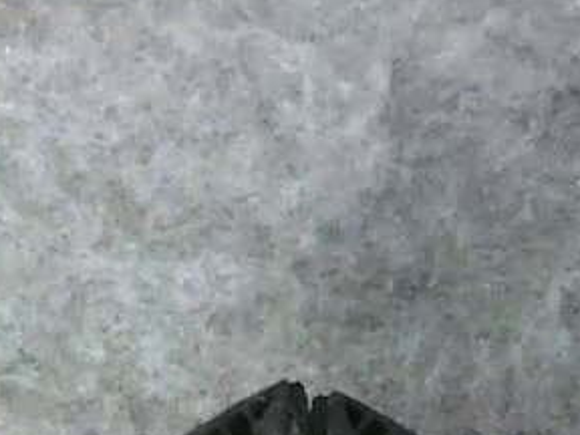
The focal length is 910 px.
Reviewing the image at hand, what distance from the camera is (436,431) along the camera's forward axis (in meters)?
0.128

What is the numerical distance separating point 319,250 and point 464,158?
0.98 inches

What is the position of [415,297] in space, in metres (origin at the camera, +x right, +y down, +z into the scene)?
(0.018, 0.011, 0.129)

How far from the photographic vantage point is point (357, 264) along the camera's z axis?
0.431 ft

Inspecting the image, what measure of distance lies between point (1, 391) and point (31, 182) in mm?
32

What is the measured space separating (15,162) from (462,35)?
7.0 centimetres

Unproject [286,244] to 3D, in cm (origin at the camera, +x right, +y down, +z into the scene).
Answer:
(0.0, 0.4, 13.4)

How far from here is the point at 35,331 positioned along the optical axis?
14.3cm

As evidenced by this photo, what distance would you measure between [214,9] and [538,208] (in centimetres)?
5.6

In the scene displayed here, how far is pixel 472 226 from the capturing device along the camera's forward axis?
5.03 inches

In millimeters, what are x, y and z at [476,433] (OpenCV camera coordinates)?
(26, 31, 126)

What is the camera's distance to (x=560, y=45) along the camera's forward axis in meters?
0.126

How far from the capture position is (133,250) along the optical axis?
14.0cm

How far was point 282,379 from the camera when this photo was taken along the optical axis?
13.3 centimetres

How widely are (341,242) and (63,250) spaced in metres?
0.043

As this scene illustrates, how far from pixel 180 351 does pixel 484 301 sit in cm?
4.6

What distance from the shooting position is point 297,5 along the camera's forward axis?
0.446ft

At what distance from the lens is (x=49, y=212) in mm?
143
